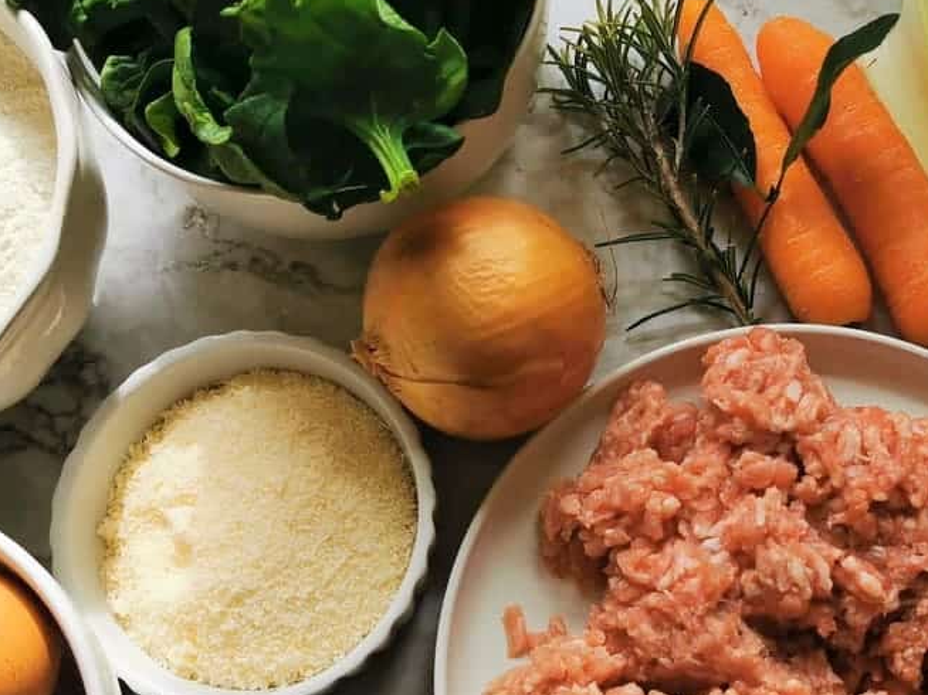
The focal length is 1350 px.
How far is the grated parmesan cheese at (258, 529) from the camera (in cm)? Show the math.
Edges: (256, 368), (256, 692)
Actual size ≈ 9.9 cm
Apparent size = 692 - 368 = 324 px
Distance = focal length × actual size / apparent size = 1350 × 9.9 / 324 = 41.2 cm
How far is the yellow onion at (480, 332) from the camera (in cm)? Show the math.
Edges: (360, 318), (607, 318)
Actual size ≈ 7.0 cm
Apparent size = 607 - 360 = 247 px
Distance = focal length × actual size / apparent size = 1350 × 7.0 / 247 = 38.3 cm
